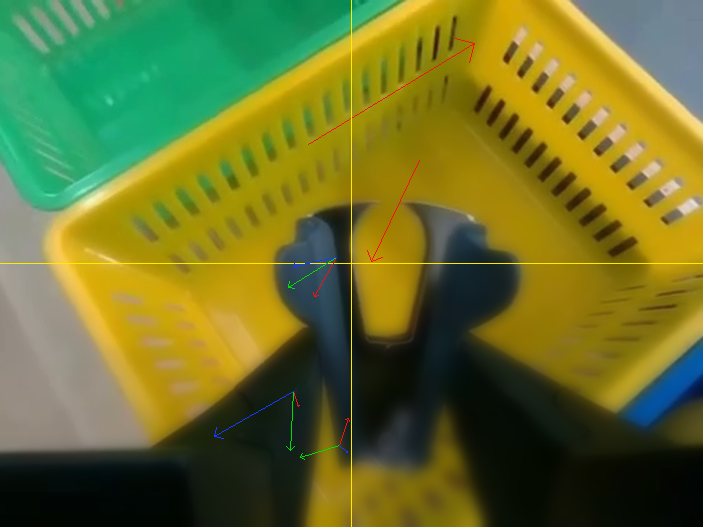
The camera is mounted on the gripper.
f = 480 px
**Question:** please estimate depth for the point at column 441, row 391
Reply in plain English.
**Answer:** The point at column 441, row 391 has a depth from the camera of 9.6 centimetres.

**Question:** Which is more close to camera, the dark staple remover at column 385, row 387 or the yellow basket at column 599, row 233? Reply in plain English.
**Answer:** Of the yellow basket at column 599, row 233 and the dark staple remover at column 385, row 387, the one nearer the lens is the dark staple remover.

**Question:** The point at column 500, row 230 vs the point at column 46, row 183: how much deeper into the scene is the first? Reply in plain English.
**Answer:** Relative to the point at column 46, row 183, the point at column 500, row 230 is further back by 5.5 centimetres.

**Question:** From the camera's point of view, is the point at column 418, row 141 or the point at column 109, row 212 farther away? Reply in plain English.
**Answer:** Checking the point at column 109, row 212 against the point at column 418, row 141, the farther from the camera turns out to be the point at column 418, row 141.

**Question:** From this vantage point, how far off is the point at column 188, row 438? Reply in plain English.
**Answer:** The distance between the lens and the point at column 188, row 438 is 5.9 centimetres.

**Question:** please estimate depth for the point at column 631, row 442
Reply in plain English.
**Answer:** In camera coordinates, the point at column 631, row 442 has a depth of 5.8 centimetres.

